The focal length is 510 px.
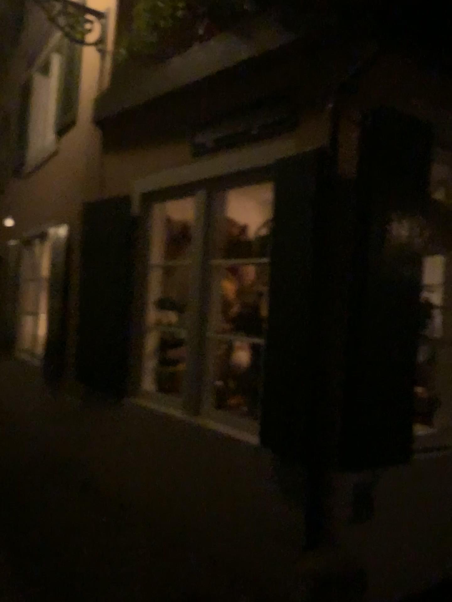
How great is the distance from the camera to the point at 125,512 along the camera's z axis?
3.60 metres

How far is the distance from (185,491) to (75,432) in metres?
1.62

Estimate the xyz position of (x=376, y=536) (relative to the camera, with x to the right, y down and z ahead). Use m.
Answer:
(0.75, 1.19, 2.52)

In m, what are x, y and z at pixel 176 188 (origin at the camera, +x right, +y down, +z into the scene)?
(-0.34, -0.74, 3.56)

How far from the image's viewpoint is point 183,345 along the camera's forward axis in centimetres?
351

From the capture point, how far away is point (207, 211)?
3365mm

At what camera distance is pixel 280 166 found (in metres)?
2.76

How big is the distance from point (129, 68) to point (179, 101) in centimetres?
80

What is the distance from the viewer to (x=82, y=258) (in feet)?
14.3

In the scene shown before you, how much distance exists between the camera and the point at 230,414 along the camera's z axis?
3.17 m

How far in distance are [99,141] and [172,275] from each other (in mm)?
1373

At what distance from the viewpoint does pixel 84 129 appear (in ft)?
15.8

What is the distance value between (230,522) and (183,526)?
1.46ft

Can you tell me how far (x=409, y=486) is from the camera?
105 inches

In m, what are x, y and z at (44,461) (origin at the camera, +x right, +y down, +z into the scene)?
(-1.66, 1.53, 4.71)

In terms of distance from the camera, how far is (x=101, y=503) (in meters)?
3.74

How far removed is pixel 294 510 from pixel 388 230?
147 cm

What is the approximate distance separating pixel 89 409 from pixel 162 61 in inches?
110
